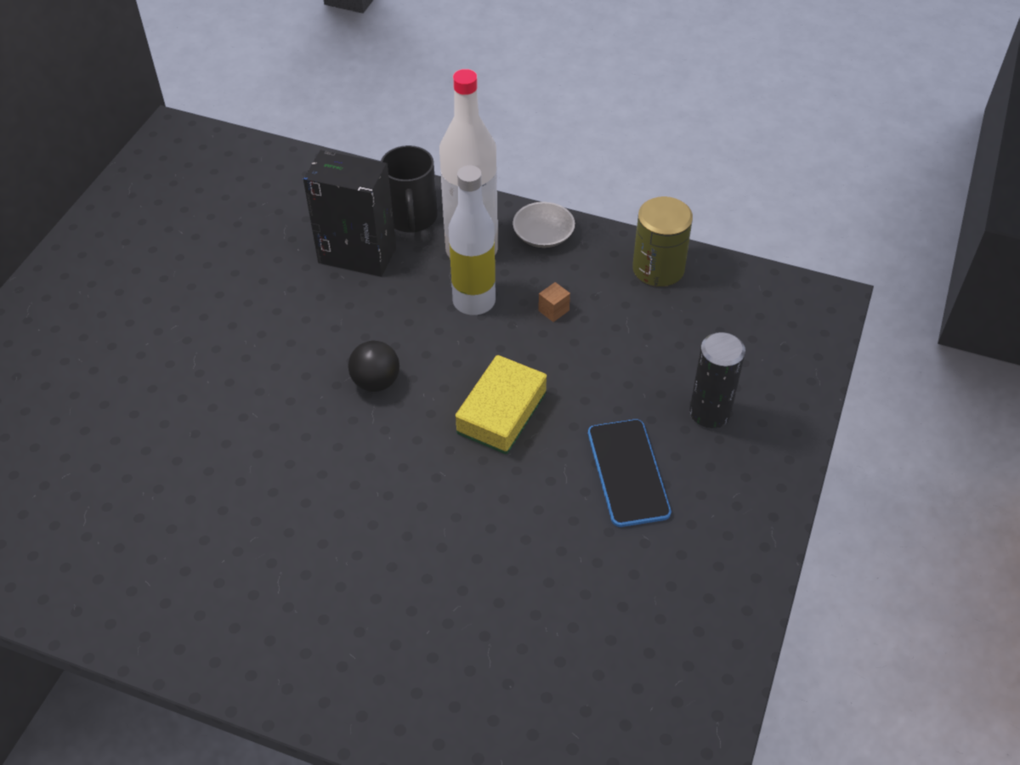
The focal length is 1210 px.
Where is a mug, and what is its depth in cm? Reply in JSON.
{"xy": [414, 193], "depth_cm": 171.5}
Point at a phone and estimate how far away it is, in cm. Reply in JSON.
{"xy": [628, 473], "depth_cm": 149.4}
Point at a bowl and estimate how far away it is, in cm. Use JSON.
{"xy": [543, 224], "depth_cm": 177.6}
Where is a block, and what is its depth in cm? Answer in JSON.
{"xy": [554, 302], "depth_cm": 163.7}
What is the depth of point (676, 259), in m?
1.66
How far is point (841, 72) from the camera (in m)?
3.24
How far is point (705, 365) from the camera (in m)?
1.46
